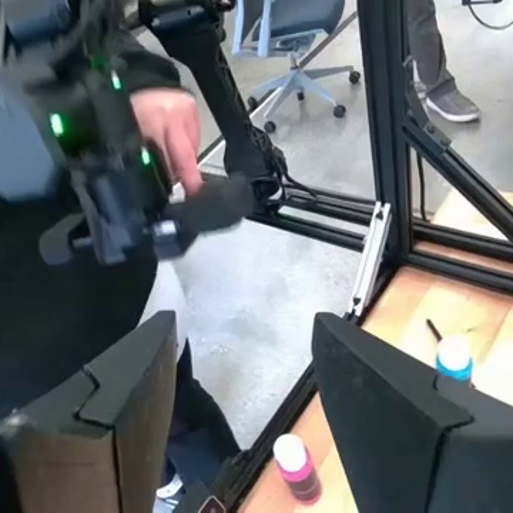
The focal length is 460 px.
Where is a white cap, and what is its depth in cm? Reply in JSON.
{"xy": [288, 443], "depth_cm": 42.6}
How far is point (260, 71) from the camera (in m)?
3.152
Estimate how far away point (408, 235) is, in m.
0.626
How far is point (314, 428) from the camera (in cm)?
53.3
